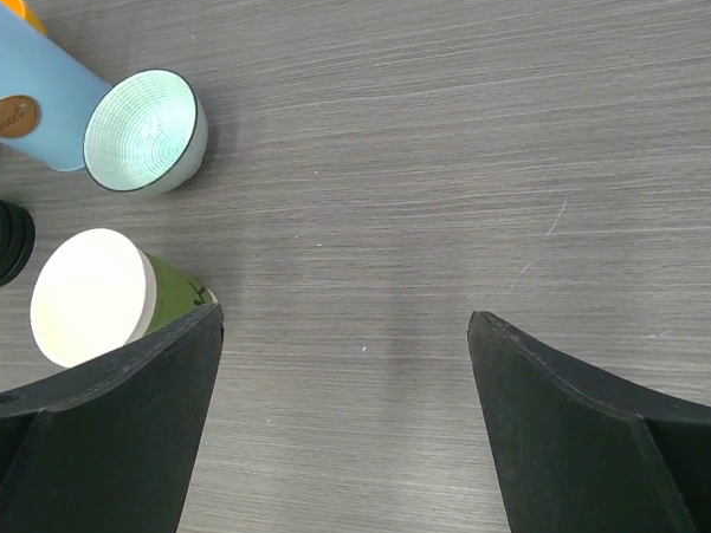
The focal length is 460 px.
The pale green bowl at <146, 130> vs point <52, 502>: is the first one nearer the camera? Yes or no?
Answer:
No.
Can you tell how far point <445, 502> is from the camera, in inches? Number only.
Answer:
11.9
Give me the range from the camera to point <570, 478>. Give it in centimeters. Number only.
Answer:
8.1
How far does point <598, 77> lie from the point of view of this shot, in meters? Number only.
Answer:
0.343
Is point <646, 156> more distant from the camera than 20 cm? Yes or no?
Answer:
Yes.
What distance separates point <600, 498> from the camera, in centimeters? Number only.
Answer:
7.1
